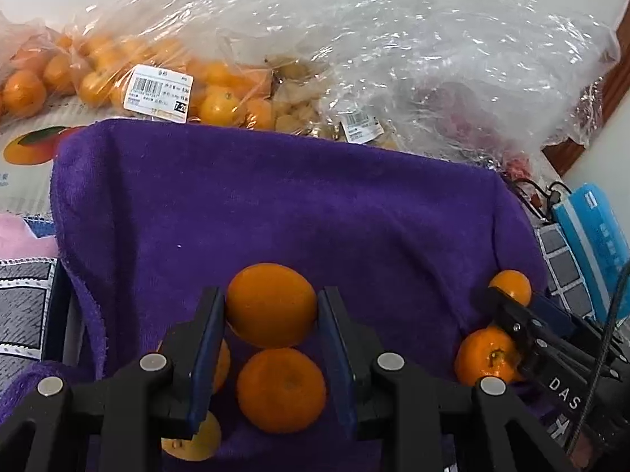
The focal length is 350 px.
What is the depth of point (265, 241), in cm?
21.0
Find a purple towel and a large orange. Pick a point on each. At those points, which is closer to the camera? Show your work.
Purple towel: pixel (161, 210), depth ≈ 20.3 cm
Large orange: pixel (270, 301), depth ≈ 10.8 cm
Compare the depths: 10.8 < 20.3
Closer: large orange
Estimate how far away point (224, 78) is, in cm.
24.8
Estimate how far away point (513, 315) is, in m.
0.160
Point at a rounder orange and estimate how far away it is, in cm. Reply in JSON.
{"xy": [22, 92], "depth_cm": 21.6}
